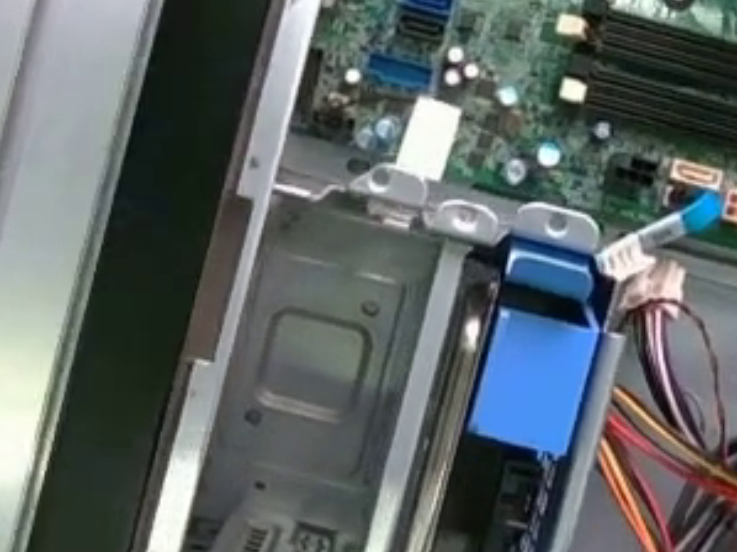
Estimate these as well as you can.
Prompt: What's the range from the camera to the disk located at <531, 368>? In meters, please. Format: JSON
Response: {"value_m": 0.195}

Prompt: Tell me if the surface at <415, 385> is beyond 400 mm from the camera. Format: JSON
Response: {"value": false}

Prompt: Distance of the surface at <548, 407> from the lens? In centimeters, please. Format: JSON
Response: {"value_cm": 19.6}

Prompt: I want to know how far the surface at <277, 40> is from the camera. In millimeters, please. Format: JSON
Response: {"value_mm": 184}

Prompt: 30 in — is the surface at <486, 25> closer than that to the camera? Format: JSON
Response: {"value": true}

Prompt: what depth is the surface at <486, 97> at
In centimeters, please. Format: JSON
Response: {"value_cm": 33.1}

